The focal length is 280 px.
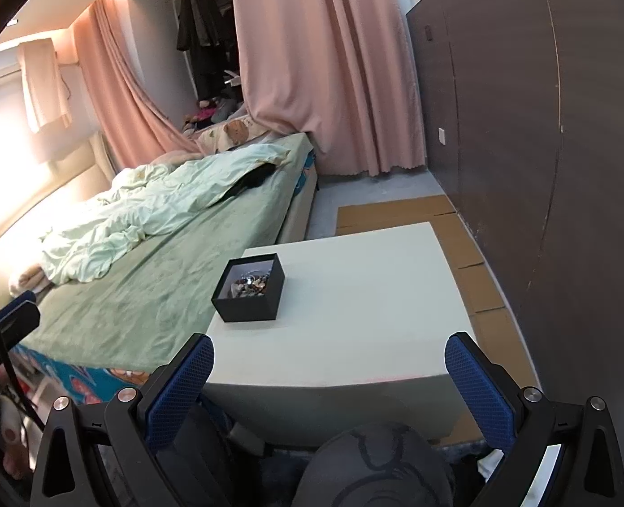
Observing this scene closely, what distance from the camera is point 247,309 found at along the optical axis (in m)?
0.445

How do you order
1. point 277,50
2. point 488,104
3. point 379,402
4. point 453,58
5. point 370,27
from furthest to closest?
point 277,50
point 370,27
point 453,58
point 488,104
point 379,402

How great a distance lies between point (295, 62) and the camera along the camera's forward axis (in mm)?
1456

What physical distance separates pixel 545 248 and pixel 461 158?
28.98 inches

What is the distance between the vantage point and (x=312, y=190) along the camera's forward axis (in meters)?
1.659

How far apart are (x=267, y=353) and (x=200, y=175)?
1199mm

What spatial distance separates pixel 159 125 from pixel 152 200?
1125 millimetres

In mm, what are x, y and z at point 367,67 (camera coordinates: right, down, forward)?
(327, -1157, 1402)

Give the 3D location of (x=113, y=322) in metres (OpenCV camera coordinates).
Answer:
(-0.511, 0.172, 0.557)

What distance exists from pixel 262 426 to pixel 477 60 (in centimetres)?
124.4

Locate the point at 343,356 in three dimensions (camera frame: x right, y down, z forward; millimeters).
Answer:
(42, 142, 360)

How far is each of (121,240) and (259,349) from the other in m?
0.889

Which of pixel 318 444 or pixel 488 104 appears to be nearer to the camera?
pixel 318 444

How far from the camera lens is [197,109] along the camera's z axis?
242.8 centimetres

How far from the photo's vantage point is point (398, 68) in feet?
4.547

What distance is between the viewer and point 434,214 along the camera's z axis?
1.369m

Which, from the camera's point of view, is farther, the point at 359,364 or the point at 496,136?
the point at 496,136

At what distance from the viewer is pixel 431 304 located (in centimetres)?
38.8

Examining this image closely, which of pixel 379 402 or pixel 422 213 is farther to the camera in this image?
pixel 422 213

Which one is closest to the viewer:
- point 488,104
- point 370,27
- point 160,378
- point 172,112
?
point 160,378

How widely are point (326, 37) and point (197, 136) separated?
1232mm

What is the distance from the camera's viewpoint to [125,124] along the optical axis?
1801 mm

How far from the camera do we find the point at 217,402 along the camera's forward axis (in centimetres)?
41.3
